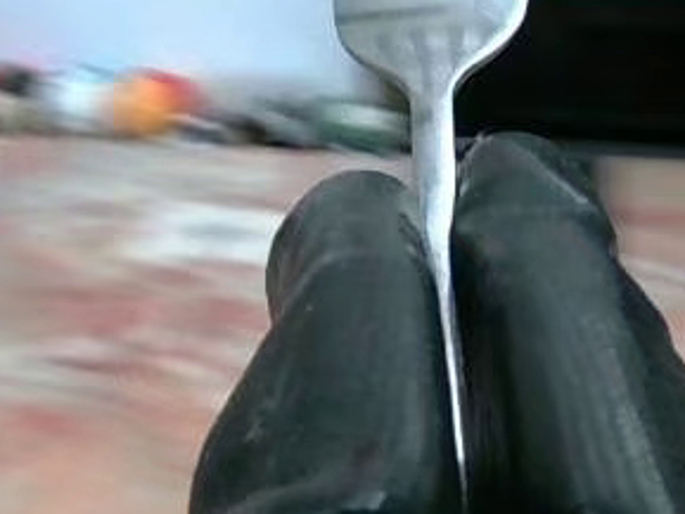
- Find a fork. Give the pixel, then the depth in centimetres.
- <430, 13>, 10.9 cm
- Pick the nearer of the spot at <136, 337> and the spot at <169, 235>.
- The spot at <136, 337>
